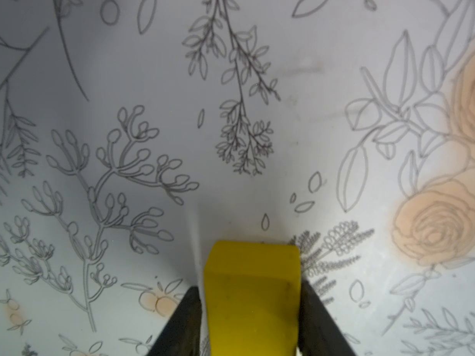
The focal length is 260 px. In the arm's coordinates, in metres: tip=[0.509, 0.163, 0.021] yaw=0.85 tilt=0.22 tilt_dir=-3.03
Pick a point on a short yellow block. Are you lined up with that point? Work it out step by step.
Short yellow block: pixel (251, 273)
Where the gripper would land: (248, 300)
Gap right in the image ~ 0.003 m
Gap up in the image ~ 0.019 m
Image right, in the arm's axes = (cos(yaw), sin(yaw)) = (cos(0.85), sin(0.85)) = (0.660, 0.751)
Image up, in the arm's axes = (-sin(yaw), cos(yaw)) = (-0.751, 0.660)
Move = gap right * image right + gap up * image up = 0.003 * (0.660, 0.751) + 0.019 * (-0.751, 0.660) = (-0.012, 0.015) m
Target = tip + move = (0.509, 0.163) + (-0.012, 0.015) = (0.497, 0.178) m
Distance to move = sqrt((-0.012)**2 + 0.015**2) = 0.019 m
Lined up (within 0.02 m)? 0.019 < 0.02, so yes
